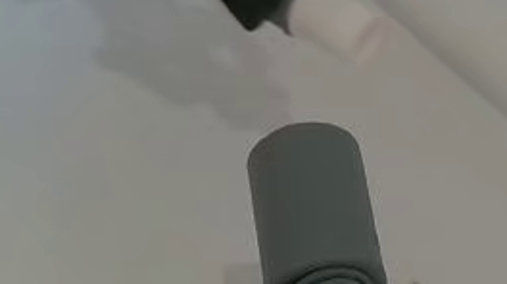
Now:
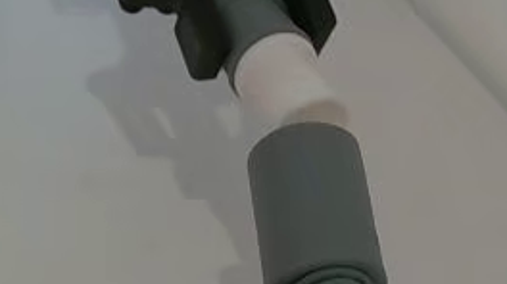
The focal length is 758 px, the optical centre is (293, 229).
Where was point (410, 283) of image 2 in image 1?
hidden
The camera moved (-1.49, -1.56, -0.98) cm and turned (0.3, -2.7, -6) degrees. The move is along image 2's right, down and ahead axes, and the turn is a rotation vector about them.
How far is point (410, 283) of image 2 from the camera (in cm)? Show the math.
Same point in image 1: hidden, so can't triangulate
Depth ≈ 32.4 cm
